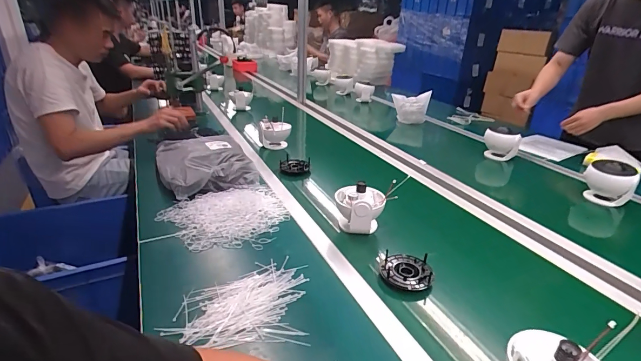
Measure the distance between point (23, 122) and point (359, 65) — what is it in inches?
69.54

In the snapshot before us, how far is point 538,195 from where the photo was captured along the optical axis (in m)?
1.609

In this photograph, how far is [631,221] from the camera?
3.459 ft

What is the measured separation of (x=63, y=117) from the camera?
3.420ft

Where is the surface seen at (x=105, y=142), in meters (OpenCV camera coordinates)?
(-0.681, -0.119, 1.122)

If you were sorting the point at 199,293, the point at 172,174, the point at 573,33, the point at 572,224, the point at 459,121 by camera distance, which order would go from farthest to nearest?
the point at 459,121 > the point at 573,33 > the point at 572,224 > the point at 172,174 > the point at 199,293

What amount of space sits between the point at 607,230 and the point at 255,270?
98.6 cm

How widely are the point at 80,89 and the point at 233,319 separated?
3.575 ft

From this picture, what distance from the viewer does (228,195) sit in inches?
35.49

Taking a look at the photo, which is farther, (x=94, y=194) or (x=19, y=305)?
(x=94, y=194)

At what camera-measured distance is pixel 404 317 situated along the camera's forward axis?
634 mm

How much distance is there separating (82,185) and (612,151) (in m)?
1.903

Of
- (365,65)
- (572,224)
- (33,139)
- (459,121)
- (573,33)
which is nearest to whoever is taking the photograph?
(572,224)

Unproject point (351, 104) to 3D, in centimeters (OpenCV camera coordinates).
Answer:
(18.5, -45.5, 211.0)

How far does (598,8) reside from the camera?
4.184 ft

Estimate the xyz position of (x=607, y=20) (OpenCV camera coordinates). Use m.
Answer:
(1.023, -0.572, 1.266)

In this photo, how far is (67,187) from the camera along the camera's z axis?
1244 mm

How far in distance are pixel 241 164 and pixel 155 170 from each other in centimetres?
25.5

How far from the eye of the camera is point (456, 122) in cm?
171.2

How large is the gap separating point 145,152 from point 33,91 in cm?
35.2

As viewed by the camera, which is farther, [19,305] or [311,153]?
[311,153]

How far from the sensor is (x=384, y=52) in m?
2.322

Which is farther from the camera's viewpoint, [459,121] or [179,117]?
[459,121]
